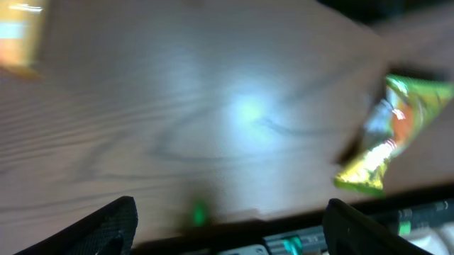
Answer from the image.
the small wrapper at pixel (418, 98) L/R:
Right
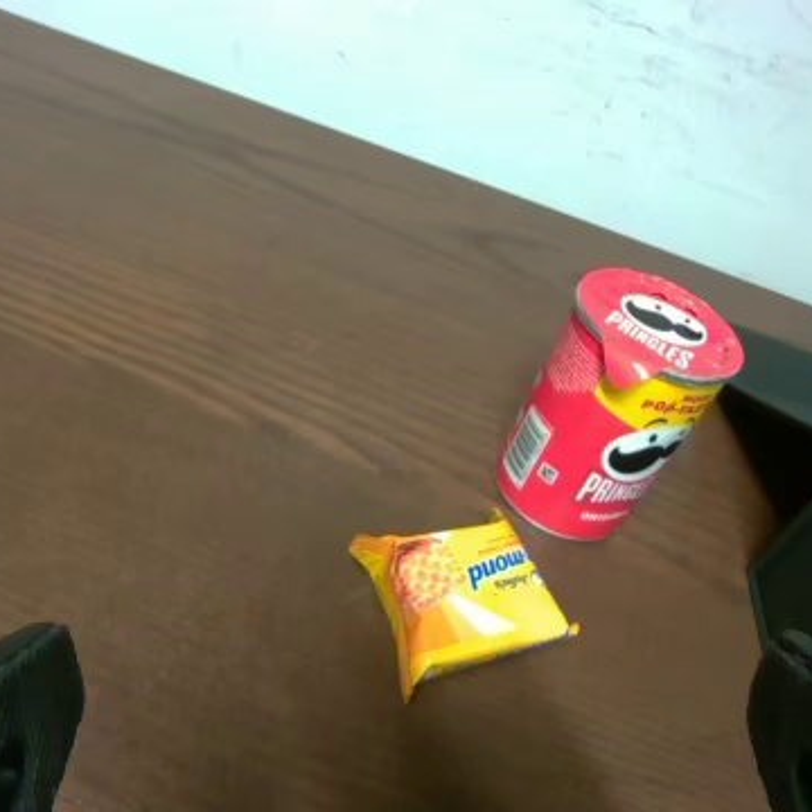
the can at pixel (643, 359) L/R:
Right
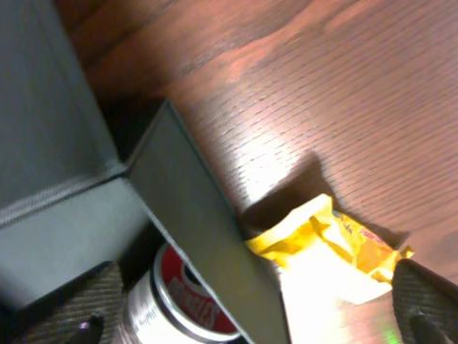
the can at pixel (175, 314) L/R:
Left
